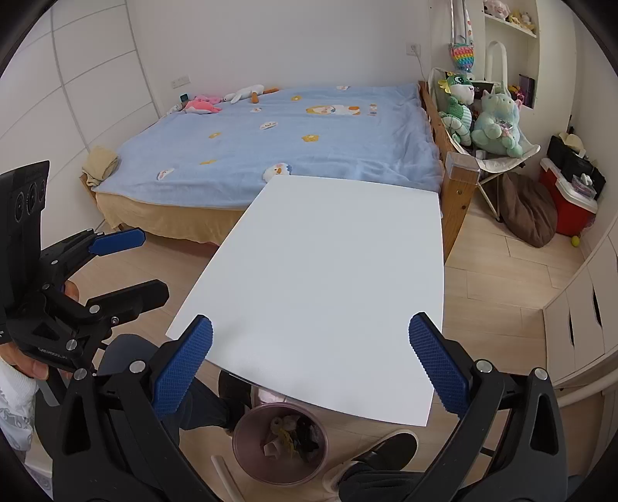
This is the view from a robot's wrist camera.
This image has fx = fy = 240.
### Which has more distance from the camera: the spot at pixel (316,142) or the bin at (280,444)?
spot at pixel (316,142)

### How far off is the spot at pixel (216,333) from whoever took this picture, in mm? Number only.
276

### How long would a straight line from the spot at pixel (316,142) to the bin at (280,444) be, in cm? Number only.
94.6

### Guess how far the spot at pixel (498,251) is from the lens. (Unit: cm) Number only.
83.4

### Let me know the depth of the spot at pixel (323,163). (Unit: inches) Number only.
23.3

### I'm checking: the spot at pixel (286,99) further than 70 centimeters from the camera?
Yes.

